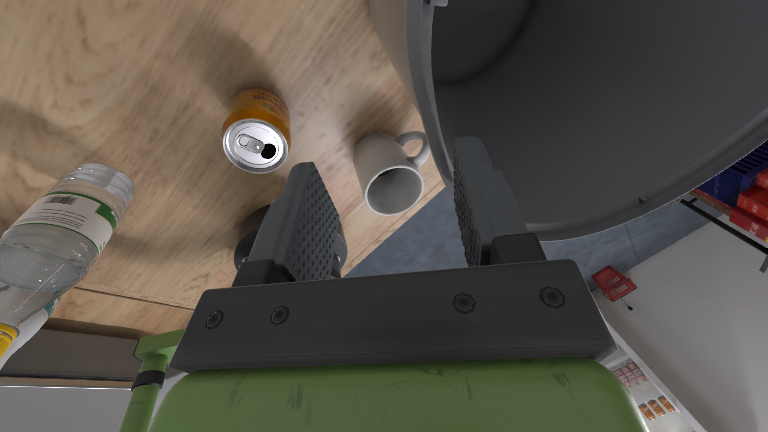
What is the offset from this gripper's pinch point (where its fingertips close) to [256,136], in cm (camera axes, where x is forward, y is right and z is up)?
(14.5, -12.8, 6.3)

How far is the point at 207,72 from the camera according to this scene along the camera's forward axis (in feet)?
0.995

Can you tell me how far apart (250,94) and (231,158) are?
0.075 metres

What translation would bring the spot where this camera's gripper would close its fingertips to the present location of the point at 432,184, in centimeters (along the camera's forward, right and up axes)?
(36.4, 8.3, 4.0)

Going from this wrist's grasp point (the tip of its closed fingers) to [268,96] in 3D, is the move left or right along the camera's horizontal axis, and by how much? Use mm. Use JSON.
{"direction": "left", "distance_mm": 129}

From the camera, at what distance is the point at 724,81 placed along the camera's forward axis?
0.209 metres

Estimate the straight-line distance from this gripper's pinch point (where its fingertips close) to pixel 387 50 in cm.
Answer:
18.2

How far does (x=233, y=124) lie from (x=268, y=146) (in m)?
0.089

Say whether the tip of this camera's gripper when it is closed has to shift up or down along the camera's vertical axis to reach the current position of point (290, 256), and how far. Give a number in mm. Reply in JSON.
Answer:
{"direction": "down", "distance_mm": 28}

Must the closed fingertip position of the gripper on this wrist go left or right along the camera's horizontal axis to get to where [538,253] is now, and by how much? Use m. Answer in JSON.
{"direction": "right", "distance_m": 0.037}

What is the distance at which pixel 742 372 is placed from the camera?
2528 millimetres

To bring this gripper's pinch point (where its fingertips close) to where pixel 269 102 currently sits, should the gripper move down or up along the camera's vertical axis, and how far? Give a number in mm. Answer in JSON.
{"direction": "up", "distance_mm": 105}

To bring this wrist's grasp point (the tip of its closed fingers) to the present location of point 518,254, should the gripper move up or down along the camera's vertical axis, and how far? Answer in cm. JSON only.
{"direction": "down", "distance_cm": 2.5}

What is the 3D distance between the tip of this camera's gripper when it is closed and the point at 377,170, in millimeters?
209

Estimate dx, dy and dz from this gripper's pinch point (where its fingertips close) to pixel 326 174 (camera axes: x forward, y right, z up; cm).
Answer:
(29.5, -9.0, 4.8)

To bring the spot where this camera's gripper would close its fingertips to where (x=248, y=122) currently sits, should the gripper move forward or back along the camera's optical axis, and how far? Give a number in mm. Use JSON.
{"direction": "forward", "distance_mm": 135}

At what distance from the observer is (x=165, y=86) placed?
0.990ft

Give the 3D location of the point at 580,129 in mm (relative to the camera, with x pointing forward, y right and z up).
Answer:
(272, 191, 84)

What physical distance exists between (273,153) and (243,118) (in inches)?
2.80

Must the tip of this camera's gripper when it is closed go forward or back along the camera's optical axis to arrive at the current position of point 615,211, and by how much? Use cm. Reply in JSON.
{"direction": "forward", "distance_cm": 9.5}
